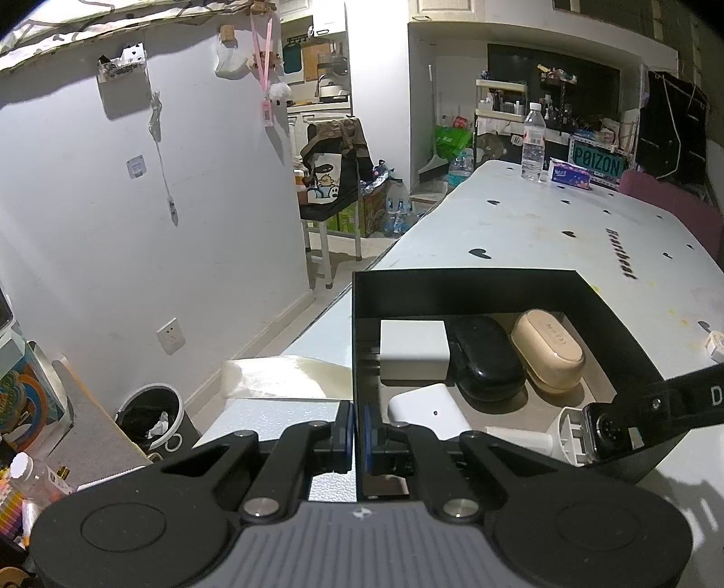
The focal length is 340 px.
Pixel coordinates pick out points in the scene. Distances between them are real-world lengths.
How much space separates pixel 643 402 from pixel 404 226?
216.3 centimetres

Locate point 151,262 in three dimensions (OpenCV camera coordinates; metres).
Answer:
(-0.607, -0.197, 0.830)

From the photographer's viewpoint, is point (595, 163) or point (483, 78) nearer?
point (595, 163)

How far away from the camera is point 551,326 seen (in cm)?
23.5

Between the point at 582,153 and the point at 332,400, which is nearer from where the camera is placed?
the point at 332,400

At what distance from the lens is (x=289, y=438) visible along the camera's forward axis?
0.092 meters

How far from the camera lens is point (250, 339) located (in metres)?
1.302

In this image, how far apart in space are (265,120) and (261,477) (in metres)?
1.256

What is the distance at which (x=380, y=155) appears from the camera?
206.3cm

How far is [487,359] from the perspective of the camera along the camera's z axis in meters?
0.226

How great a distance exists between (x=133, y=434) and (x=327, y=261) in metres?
1.189

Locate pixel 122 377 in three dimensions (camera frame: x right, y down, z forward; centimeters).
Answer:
(-71.6, 14.2, 82.4)

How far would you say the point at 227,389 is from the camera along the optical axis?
24.6 centimetres

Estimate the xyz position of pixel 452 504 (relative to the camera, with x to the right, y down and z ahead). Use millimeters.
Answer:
(18, 35, 61)

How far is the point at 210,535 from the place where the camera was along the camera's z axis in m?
0.048

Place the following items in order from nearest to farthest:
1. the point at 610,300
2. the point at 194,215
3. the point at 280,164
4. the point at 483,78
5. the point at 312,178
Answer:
the point at 610,300
the point at 194,215
the point at 280,164
the point at 312,178
the point at 483,78

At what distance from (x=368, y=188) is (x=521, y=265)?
176.1 centimetres

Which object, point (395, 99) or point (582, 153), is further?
point (395, 99)

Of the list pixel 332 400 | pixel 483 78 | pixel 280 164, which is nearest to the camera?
pixel 332 400

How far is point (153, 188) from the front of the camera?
0.753 meters

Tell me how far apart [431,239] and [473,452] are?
41.5 cm

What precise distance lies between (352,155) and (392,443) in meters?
1.581

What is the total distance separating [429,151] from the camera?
210.7 centimetres
